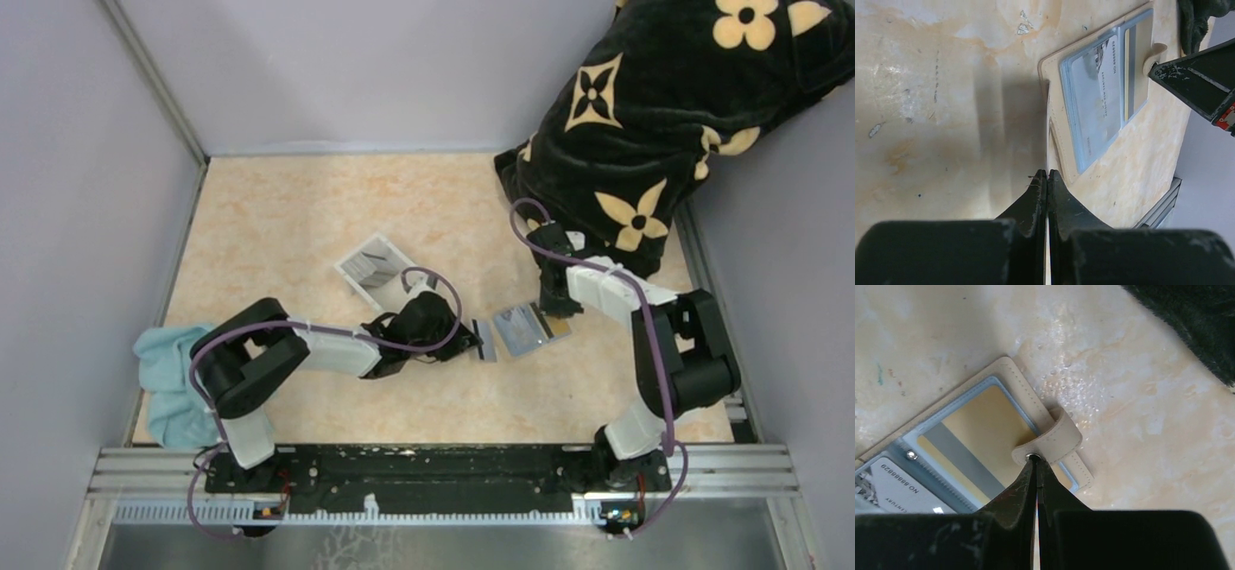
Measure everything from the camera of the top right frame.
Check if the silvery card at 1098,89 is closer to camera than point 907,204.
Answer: no
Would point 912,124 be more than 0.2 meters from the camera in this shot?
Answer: no
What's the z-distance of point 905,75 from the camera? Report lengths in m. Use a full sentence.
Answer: Along the camera's viewing axis, point 905,75 is 0.100 meters out.
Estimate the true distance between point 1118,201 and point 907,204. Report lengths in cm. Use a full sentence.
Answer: Taking depth into account, point 1118,201 and point 907,204 are 26.7 centimeters apart.
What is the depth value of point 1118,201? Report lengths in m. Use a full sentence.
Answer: Relative to the camera, point 1118,201 sits at a depth of 0.327 meters.
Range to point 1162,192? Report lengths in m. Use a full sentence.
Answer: The distance from the camera to point 1162,192 is 0.506 meters.
